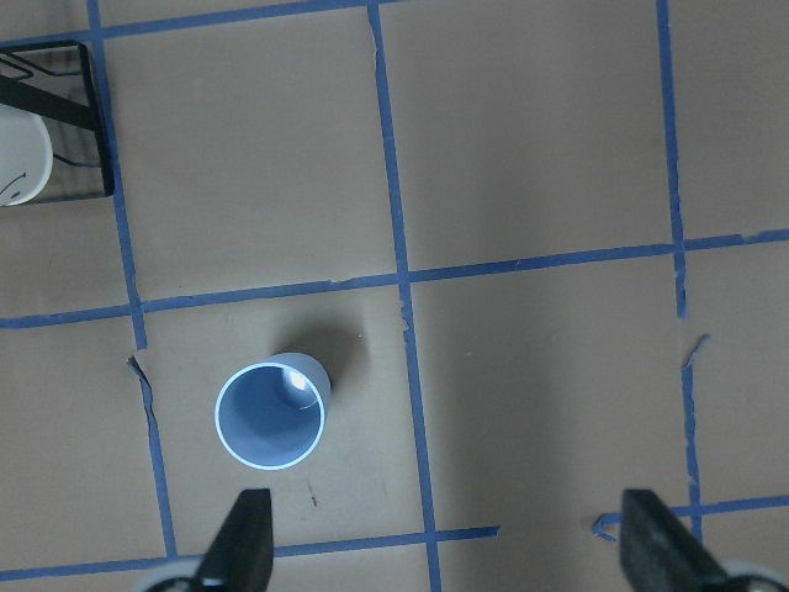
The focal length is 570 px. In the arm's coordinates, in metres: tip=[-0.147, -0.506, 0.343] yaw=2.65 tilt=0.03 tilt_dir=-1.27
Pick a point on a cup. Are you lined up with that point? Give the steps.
Cup: at (273, 403)
Spot straight below the gripper: (421, 330)
Gap right in the picture: about -0.132 m
Gap up in the picture: about -0.062 m
Picture right, in the arm's axes = (cos(yaw), sin(yaw)) = (cos(2.65), sin(2.65)) = (-0.882, 0.472)
Picture up, in the arm's axes = (-sin(yaw), cos(yaw)) = (-0.472, -0.882)
Move = gap right * picture right + gap up * picture up = -0.132 * (-0.882, 0.472) + (-0.062) * (-0.472, -0.882) = (0.146, -0.008) m
New position = tip + move = (-0.147, -0.506) + (0.146, -0.008) = (-0.001, -0.514) m
Length of the move = sqrt(0.146^2 + (-0.008)^2) = 0.146 m
Lined up (within 0.02 m)? 0.146 >= 0.02, so no
